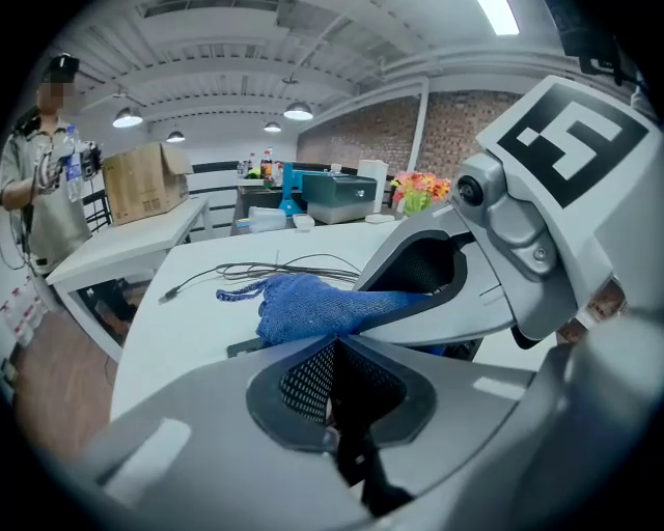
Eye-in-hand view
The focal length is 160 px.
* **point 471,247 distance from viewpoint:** 70 millimeters
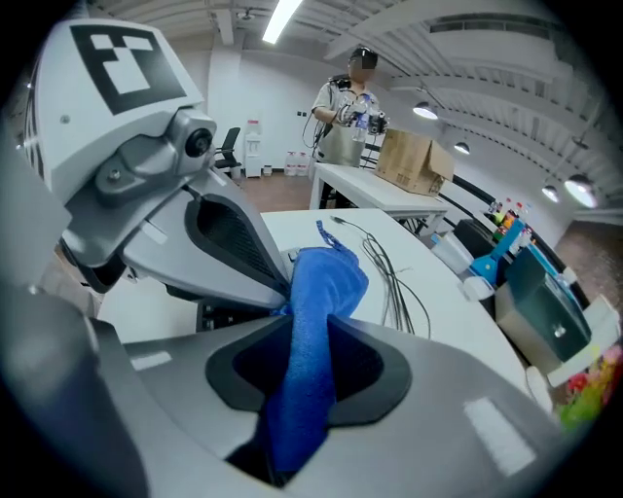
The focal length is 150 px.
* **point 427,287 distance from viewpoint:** 201 millimeters
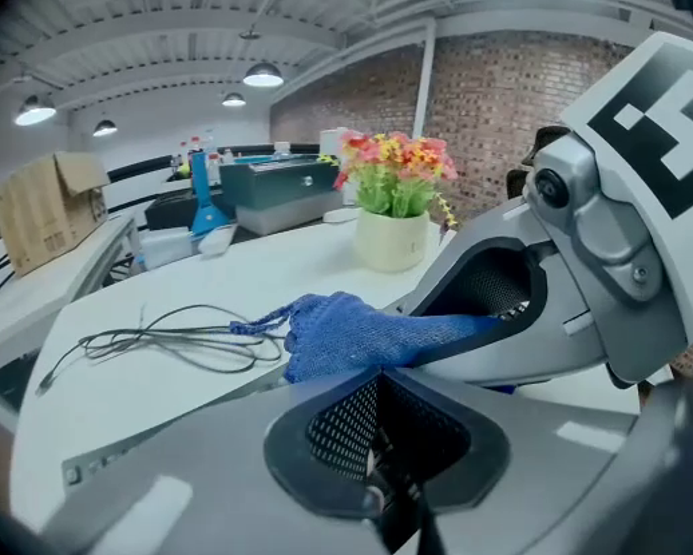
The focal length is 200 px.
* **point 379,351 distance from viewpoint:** 97 millimeters
